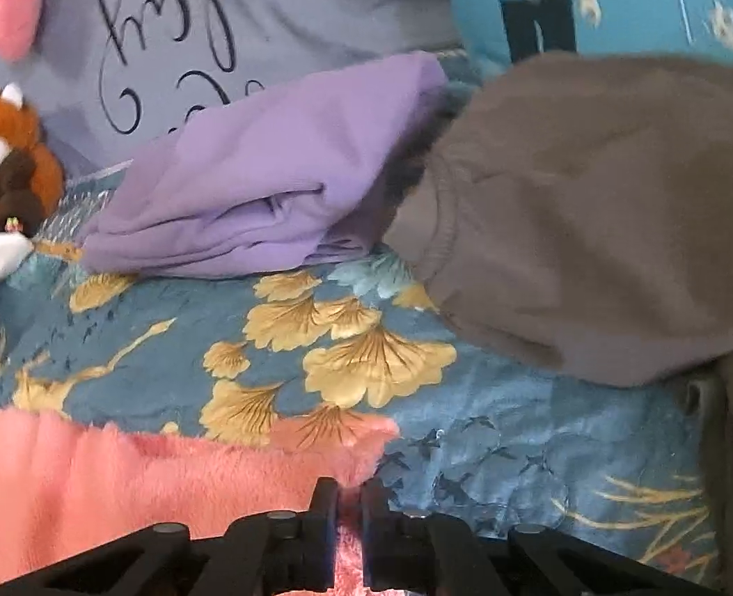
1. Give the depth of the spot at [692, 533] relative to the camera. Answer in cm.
12.5 centimeters
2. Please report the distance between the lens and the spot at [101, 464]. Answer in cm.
19.6 centimeters
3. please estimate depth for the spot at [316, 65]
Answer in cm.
49.5 centimeters
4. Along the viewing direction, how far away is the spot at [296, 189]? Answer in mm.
250 millimeters
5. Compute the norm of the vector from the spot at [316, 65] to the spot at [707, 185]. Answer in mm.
408 millimeters
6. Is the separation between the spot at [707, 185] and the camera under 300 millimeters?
yes
